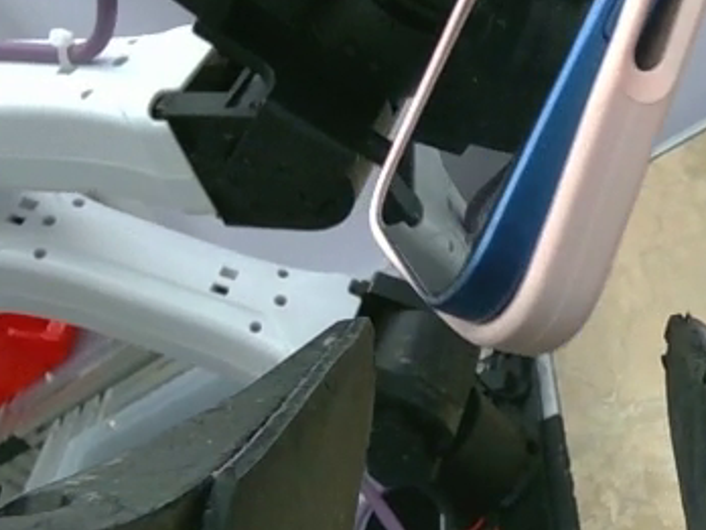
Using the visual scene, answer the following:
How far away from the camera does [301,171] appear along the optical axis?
12.10 inches

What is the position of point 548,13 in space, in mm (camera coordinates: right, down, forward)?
(33, -43, 145)

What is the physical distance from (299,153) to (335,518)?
0.637ft

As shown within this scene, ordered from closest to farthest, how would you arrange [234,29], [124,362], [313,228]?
1. [234,29]
2. [313,228]
3. [124,362]

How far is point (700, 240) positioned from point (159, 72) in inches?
14.38

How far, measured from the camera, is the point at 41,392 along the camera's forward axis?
1.231m

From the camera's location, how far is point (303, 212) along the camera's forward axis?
0.325 m

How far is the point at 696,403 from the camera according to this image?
4.70 inches

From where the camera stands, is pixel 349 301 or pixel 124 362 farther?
pixel 124 362

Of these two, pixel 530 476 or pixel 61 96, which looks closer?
pixel 61 96

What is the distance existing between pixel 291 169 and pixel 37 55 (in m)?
0.134

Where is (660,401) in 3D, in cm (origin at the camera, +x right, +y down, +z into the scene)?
(17.4, 7.8, 48.4)

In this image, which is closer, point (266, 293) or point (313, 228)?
point (313, 228)

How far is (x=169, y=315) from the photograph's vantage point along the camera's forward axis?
44.8cm

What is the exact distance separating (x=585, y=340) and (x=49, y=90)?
353 millimetres

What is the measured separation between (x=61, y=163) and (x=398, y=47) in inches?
6.65

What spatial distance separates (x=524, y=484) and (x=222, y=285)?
0.202 m

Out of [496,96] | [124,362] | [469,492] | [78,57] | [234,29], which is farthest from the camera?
[124,362]

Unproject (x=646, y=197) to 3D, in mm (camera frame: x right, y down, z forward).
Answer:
(211, -48, 611)

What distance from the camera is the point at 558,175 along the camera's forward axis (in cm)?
11.4

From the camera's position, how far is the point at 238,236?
734 mm

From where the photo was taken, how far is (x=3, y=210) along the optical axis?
0.458 m

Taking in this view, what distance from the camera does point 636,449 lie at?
47.5 cm
